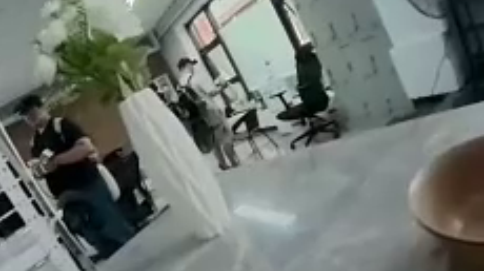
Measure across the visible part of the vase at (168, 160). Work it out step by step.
True size ~ 7.8 cm
Endpoints: (146, 177), (195, 140)
Size in pixels = sqrt((195 - 146)**2 + (177 - 140)**2) = 61 px
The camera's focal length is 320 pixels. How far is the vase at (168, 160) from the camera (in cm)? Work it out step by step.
Depth = focal length * true size / size in pixels = 320 * 7.8 / 61 = 40.9 cm
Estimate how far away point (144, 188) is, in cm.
355.9
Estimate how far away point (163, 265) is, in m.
0.418
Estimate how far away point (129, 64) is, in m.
0.371
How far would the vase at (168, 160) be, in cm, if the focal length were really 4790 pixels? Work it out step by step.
Depth = focal length * true size / size in pixels = 4790 * 7.8 / 61 = 612.5 cm
